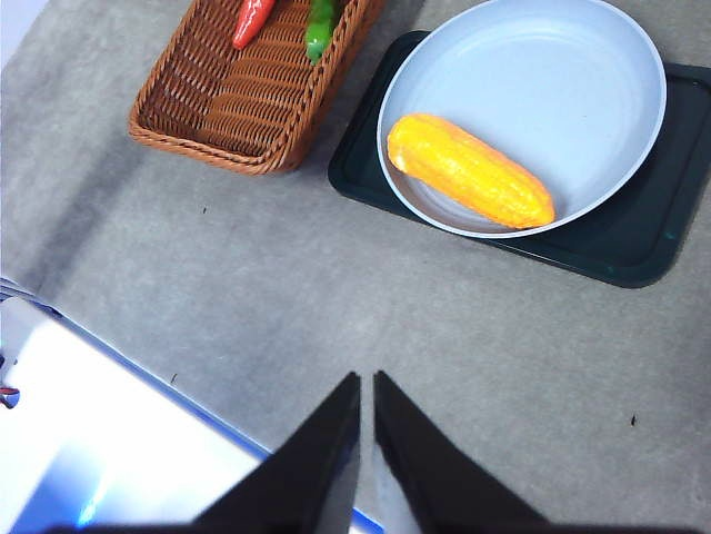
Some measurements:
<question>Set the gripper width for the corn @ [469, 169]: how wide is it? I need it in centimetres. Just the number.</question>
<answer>4.4</answer>
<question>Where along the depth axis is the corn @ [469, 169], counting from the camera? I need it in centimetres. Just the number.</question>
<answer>33.4</answer>
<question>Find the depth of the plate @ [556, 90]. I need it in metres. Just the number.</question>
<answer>0.376</answer>
